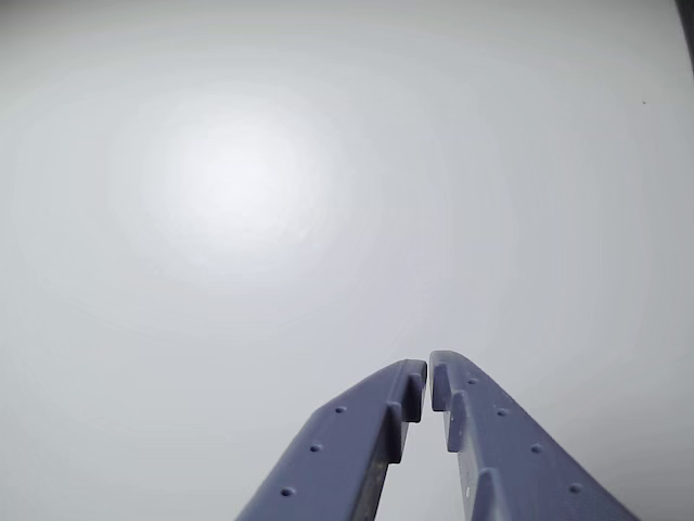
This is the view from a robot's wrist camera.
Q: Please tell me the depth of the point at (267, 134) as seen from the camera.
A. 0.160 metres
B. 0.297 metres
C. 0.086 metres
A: B. 0.297 metres
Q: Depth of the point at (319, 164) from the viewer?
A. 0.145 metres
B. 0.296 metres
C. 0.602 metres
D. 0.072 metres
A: B. 0.296 metres
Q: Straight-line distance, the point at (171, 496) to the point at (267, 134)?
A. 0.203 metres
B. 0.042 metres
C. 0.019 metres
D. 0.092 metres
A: A. 0.203 metres
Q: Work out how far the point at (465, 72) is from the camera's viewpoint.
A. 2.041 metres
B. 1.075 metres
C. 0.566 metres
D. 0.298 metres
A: D. 0.298 metres
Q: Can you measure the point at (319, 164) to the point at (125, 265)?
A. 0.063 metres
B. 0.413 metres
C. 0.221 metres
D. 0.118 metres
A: D. 0.118 metres
